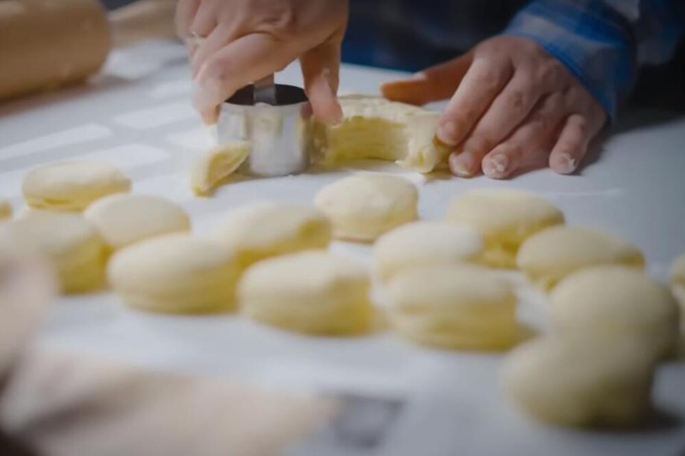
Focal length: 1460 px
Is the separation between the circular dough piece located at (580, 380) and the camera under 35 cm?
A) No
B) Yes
A
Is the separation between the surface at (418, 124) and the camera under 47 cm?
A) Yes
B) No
B
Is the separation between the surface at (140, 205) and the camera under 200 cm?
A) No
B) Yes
B
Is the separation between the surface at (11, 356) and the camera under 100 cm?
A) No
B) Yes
B
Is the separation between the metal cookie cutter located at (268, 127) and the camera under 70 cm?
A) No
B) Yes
A
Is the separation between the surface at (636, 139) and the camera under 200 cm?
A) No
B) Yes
B
